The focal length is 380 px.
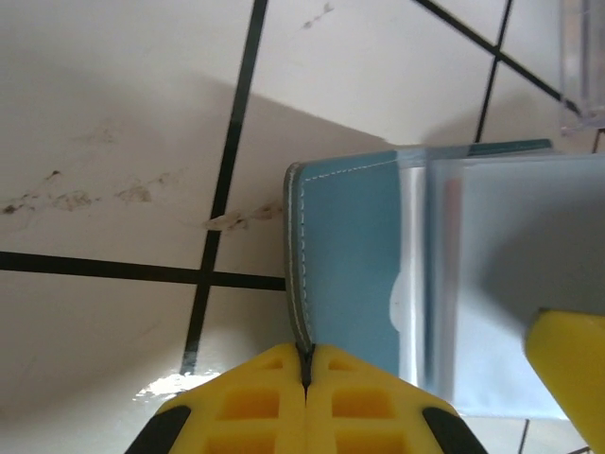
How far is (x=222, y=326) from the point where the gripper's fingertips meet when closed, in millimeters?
27

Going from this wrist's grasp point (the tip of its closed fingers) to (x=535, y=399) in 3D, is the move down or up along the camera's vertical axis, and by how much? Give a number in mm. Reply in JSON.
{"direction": "down", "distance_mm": 25}

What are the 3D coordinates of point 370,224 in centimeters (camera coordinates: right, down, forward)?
(2.2, -0.1, 12.1)

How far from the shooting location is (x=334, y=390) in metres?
0.07

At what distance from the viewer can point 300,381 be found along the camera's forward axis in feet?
0.24

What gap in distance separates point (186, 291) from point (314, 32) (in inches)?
3.15

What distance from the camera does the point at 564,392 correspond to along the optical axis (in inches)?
3.71

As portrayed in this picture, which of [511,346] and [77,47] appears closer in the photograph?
[77,47]

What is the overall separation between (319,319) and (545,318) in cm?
6.3

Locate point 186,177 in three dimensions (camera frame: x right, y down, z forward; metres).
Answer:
(-0.029, -0.013, 0.094)

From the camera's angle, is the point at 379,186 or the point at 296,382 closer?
the point at 296,382

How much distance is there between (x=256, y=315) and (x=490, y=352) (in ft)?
0.28

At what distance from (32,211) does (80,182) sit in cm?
1.1

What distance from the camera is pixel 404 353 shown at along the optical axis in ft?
0.45

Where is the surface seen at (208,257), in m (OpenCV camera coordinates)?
(-0.025, 0.008, 0.100)

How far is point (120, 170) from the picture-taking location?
0.09m

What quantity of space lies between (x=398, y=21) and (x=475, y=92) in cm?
4.6

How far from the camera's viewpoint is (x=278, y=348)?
89 millimetres

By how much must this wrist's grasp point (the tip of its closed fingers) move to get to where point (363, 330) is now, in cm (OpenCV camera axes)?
(1.9, -0.1, 3.1)

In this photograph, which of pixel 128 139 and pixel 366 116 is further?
pixel 366 116

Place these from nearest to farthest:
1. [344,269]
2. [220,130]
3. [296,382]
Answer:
[296,382]
[220,130]
[344,269]

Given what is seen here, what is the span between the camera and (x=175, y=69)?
89 mm

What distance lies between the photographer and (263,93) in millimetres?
101

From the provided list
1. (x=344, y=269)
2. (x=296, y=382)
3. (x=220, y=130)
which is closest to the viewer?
(x=296, y=382)

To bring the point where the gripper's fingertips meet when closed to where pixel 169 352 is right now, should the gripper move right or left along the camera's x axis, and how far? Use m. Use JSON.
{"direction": "left", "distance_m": 0.036}

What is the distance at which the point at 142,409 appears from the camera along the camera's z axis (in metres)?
0.10

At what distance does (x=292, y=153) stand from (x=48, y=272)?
0.220 ft
